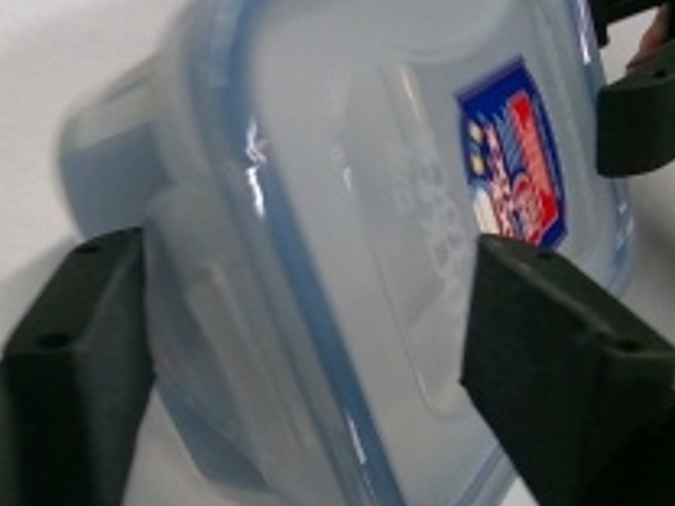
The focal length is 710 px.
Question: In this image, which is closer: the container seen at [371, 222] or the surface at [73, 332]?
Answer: surface at [73, 332]

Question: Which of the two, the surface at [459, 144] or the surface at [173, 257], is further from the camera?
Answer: surface at [459, 144]

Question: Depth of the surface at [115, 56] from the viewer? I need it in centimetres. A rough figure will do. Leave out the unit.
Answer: 18

